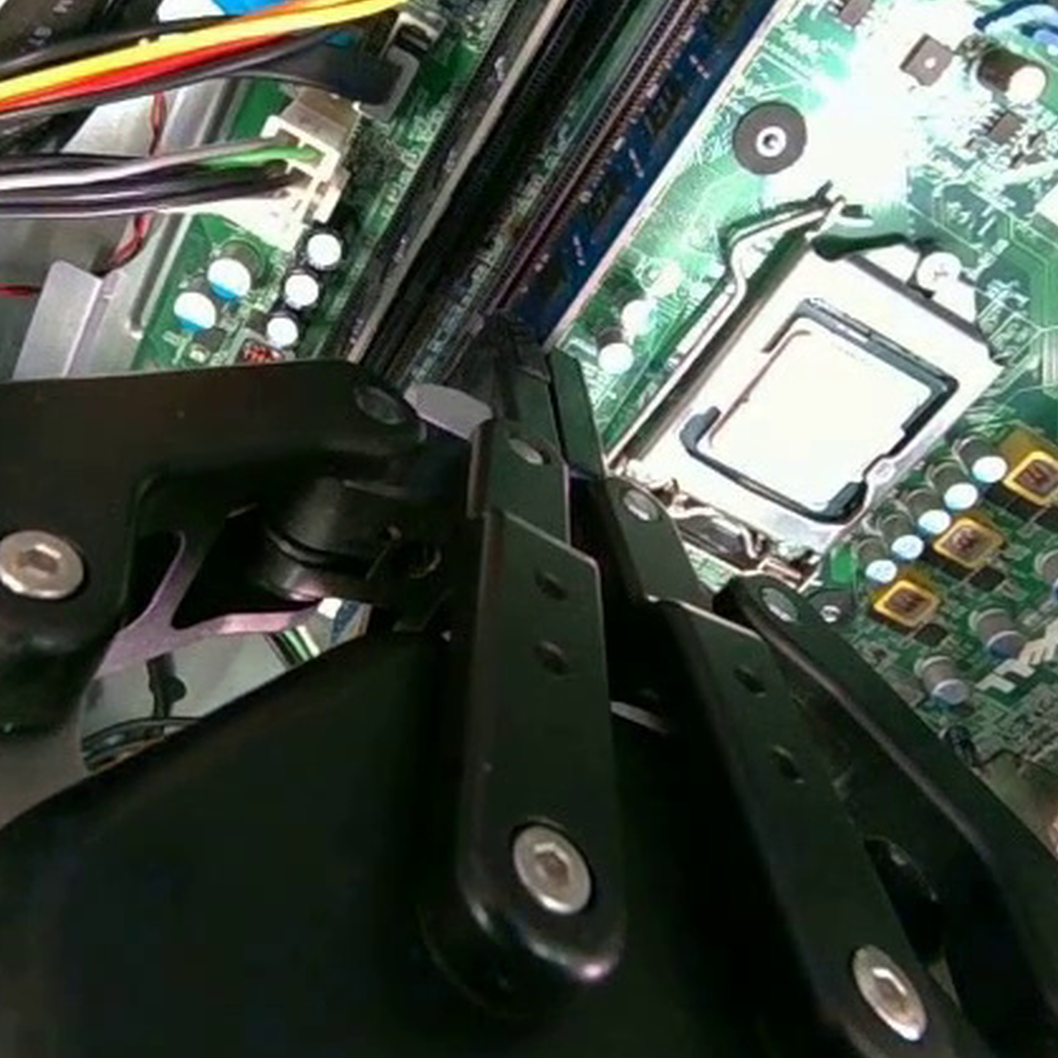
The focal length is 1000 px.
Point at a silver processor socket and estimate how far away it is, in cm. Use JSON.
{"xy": [847, 359], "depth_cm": 18.1}
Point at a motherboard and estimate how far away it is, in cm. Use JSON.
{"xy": [869, 200], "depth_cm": 17.0}
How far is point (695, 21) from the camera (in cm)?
15.5
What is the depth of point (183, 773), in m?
0.07
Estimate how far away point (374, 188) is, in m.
0.17
